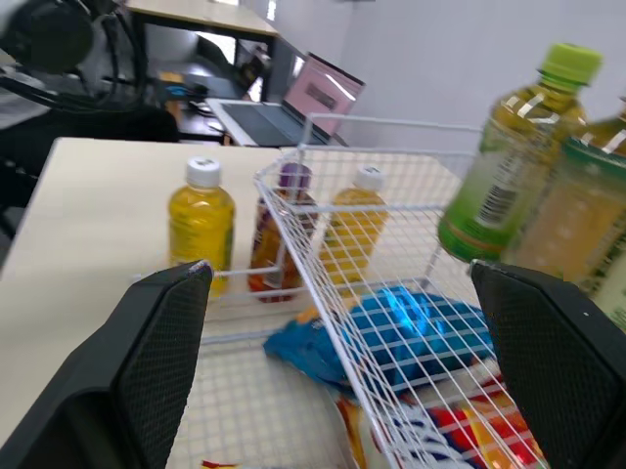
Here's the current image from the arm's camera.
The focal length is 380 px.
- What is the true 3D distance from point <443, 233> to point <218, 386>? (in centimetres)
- 22.2cm
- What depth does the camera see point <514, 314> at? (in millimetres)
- 84mm
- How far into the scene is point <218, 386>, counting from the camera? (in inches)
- 12.6in
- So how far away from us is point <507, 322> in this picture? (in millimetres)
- 87mm
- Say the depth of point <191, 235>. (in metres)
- 0.340m
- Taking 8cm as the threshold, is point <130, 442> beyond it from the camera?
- no
